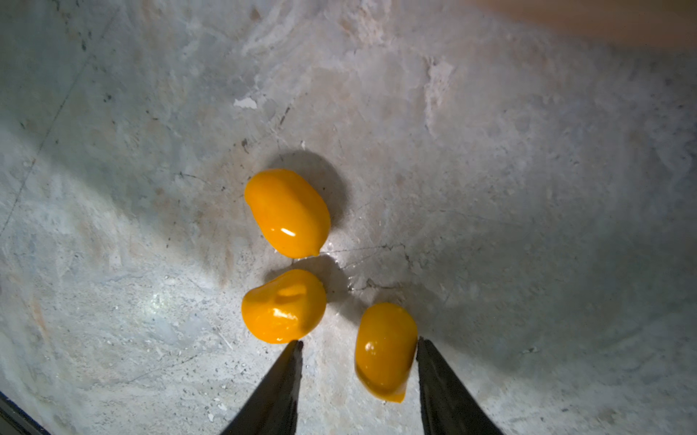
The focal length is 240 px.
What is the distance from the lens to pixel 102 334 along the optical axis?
0.16m

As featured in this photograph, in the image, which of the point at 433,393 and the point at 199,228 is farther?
the point at 199,228

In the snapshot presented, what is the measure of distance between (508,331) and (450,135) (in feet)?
0.26

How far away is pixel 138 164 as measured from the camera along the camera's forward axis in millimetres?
128

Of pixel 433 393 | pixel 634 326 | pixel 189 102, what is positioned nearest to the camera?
pixel 433 393

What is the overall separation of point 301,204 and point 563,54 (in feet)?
0.33

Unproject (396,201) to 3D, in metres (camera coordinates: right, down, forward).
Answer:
(0.018, -0.006, 0.101)

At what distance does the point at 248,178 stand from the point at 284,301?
0.06 m

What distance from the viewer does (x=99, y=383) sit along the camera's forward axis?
166 millimetres

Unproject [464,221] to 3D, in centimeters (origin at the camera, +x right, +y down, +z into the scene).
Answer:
(4.4, 0.2, 9.7)

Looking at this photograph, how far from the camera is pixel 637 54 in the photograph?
0.08m

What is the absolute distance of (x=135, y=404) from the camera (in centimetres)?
16.1

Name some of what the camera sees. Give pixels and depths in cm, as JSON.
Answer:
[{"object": "little yellow fruit", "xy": [384, 351], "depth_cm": 9.3}]

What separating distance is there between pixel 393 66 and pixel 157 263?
0.15 m

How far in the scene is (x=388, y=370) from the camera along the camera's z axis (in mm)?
92

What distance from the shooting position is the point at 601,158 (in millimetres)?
84

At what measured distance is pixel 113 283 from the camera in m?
0.15

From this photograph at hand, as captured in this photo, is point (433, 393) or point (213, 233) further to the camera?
point (213, 233)
